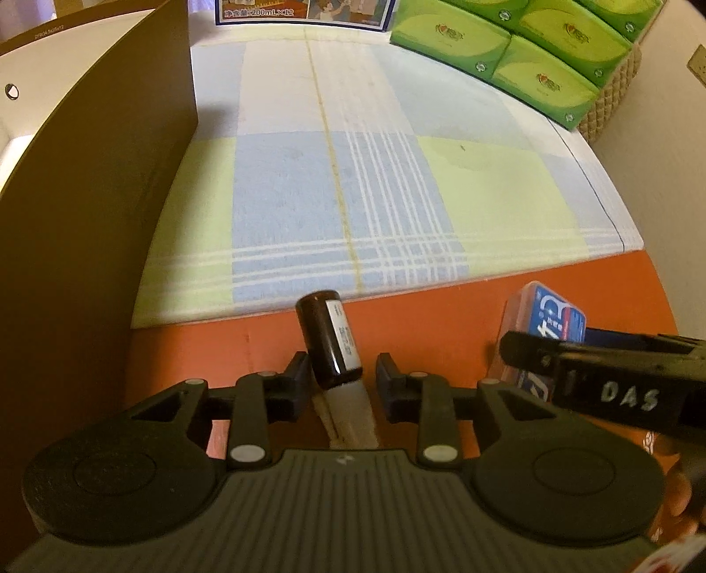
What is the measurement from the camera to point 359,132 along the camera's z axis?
0.25 meters

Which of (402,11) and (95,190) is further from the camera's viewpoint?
(402,11)

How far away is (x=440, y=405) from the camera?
8.2 centimetres

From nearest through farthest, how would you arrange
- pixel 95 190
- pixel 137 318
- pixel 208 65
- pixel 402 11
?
pixel 95 190 → pixel 137 318 → pixel 208 65 → pixel 402 11

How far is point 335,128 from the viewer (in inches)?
9.56

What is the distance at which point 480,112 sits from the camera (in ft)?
0.97

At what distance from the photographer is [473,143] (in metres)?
0.27

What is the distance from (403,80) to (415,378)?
1.009 ft

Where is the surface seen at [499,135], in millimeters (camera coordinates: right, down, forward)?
(156, -146, 285)

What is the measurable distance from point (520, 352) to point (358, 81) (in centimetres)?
27.6

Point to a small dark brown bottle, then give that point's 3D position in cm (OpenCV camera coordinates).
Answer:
(330, 342), at (-0.7, 2.8, 14.7)

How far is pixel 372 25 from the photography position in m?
0.33

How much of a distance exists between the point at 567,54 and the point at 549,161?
0.14 metres

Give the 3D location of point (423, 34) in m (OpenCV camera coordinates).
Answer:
(0.093, -0.291, 0.302)

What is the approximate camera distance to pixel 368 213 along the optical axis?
21.3cm

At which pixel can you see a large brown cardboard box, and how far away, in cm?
(88, 212), 10.3 cm

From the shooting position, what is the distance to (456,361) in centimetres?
18.2

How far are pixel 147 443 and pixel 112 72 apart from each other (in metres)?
0.14

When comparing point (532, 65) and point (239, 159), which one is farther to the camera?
point (532, 65)
